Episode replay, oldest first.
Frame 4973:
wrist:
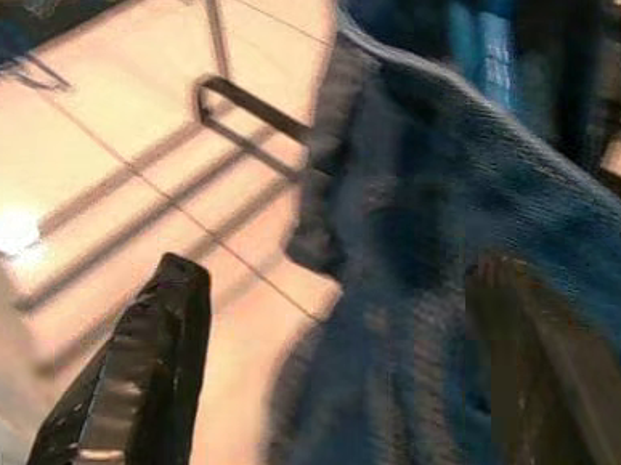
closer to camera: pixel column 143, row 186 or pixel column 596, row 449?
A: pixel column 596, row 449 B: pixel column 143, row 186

A

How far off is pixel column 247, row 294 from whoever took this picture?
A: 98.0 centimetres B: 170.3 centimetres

A

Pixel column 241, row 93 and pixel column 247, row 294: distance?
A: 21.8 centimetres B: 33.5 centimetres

B

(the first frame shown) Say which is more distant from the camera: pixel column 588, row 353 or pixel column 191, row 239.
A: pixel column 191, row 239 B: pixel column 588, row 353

A

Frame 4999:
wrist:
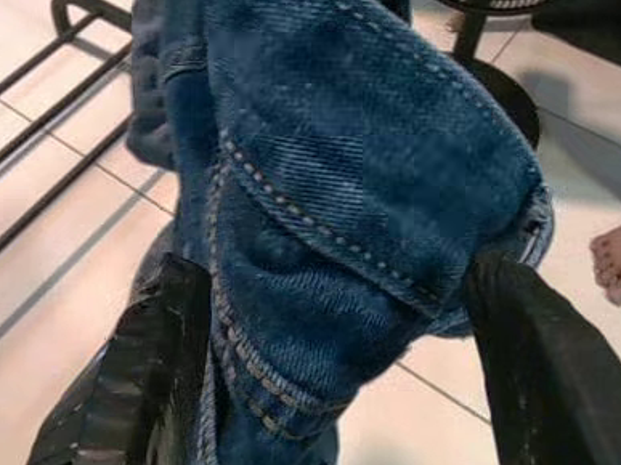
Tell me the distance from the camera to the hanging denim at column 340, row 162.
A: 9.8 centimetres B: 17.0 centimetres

A

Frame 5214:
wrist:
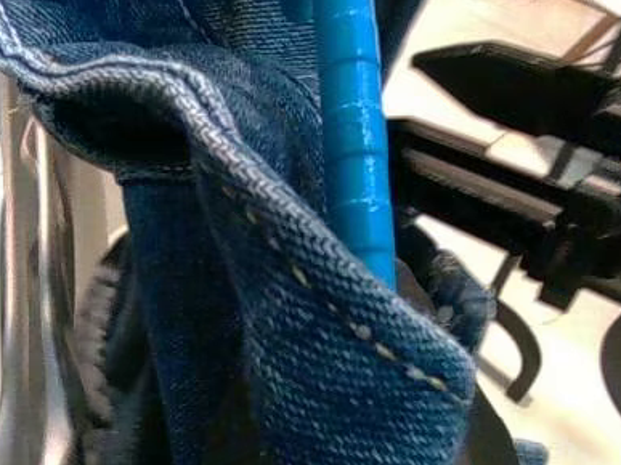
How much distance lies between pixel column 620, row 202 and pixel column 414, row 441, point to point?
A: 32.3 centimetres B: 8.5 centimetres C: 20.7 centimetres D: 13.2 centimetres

D

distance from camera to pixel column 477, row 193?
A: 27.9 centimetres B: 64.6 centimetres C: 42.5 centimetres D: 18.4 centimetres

D

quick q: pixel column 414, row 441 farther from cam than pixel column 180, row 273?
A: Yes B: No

B

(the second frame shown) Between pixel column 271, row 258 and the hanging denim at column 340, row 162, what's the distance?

2.0 centimetres

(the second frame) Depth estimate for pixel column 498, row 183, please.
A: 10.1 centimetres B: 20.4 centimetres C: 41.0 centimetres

A

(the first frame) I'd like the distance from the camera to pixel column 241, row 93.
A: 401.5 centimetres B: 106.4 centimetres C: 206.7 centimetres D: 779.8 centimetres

B

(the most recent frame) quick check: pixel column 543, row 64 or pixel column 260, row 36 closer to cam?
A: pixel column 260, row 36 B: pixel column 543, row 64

A

